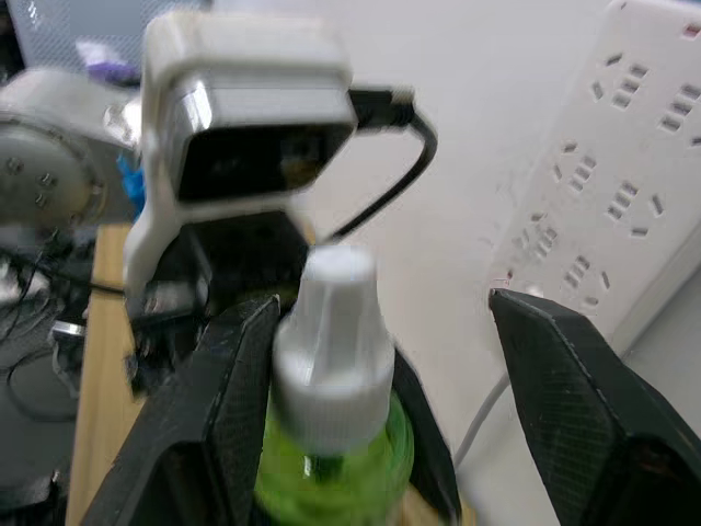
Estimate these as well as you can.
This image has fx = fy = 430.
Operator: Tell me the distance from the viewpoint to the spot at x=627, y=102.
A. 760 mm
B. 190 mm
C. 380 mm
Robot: B
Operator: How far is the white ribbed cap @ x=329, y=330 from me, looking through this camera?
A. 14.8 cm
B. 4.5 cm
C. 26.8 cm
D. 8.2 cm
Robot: D
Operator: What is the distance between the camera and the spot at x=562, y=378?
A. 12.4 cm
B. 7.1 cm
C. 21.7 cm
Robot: B
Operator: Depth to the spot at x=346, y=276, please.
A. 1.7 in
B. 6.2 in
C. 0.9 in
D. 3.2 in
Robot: D
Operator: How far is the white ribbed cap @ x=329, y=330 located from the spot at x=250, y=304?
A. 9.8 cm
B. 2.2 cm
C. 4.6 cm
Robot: B
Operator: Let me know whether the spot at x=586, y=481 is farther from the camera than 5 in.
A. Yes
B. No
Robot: B
